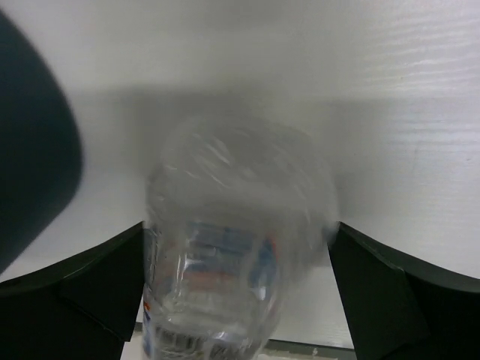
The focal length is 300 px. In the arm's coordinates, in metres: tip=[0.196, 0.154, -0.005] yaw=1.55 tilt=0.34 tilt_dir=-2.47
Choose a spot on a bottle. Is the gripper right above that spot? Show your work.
Bottle: pixel (242, 199)
Where the gripper would land: (239, 226)
Gap right in the picture ≈ 0.002 m
Gap up in the picture ≈ 0.018 m
Picture right, in the arm's axes = (cos(yaw), sin(yaw)) = (cos(1.55), sin(1.55)) = (0.021, 1.000)
Picture up, in the arm's axes = (-sin(yaw), cos(yaw)) = (-1.000, 0.021)
Move = gap right * picture right + gap up * picture up = 0.002 * (0.021, 1.000) + 0.018 * (-1.000, 0.021) = (-0.018, 0.002) m
Goal = tip + move = (0.196, 0.154) + (-0.018, 0.002) = (0.178, 0.156) m
Distance to move = sqrt((-0.018)^2 + 0.002^2) = 0.018 m
Lined up (within 0.02 m)? 0.018 < 0.02, so yes
